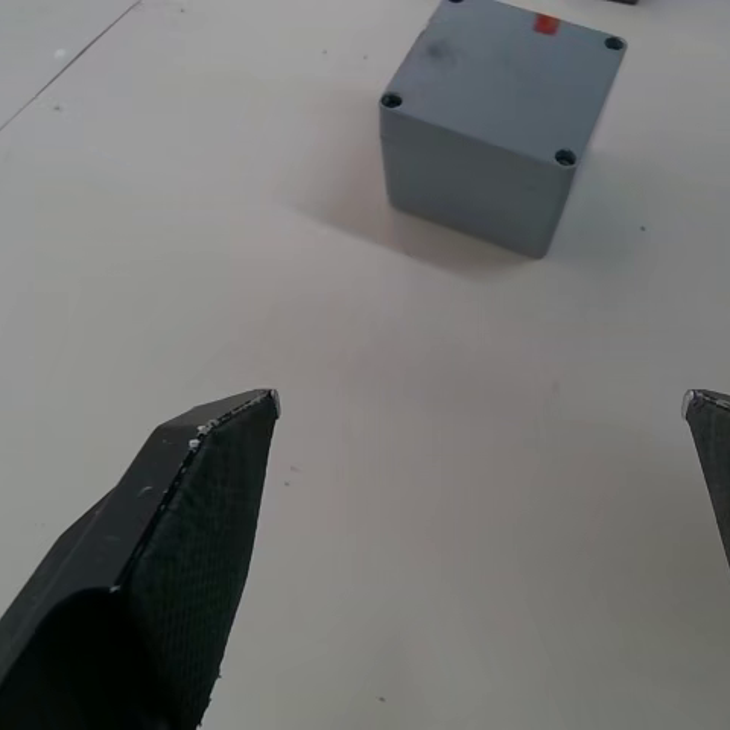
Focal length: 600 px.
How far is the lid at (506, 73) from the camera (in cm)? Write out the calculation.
True span ≈ 7.4 cm
Endpoints: (414, 44), (602, 105)
Span in pixels = √((602 − 414)² + (105 − 44)²) = 198 px
Depth = focal length × true span / span in pixels = 600 × 7.4 / 198 = 22.4 cm
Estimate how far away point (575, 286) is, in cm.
24.9
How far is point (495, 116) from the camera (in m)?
0.212
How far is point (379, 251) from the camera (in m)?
0.255
